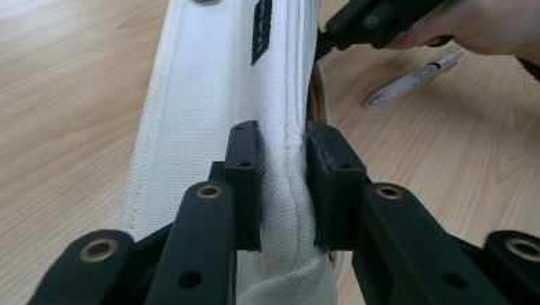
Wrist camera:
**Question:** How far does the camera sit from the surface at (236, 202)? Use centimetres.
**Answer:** around 8.3 centimetres

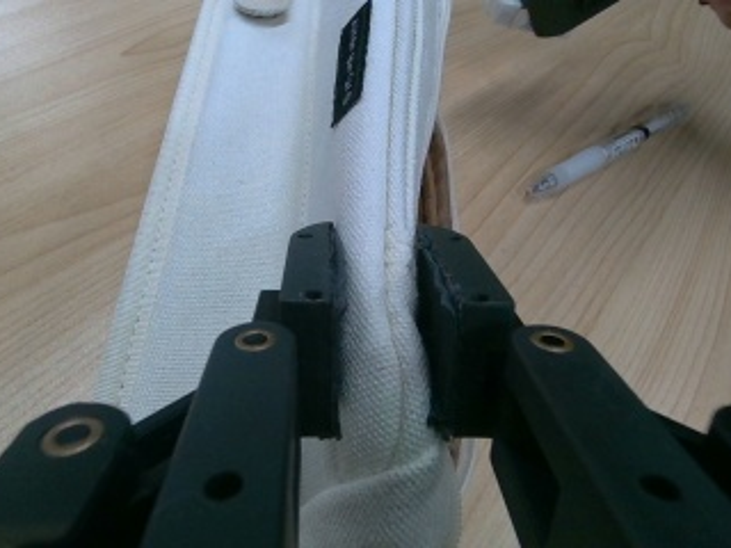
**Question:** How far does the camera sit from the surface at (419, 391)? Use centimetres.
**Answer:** around 9.3 centimetres

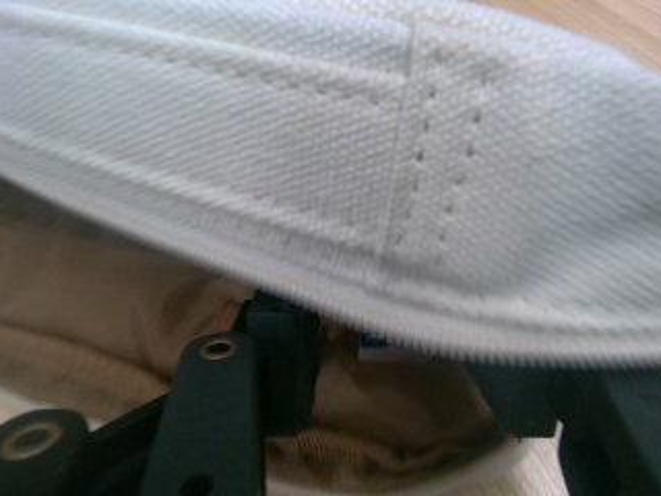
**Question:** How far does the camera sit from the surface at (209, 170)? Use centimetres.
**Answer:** around 6.5 centimetres

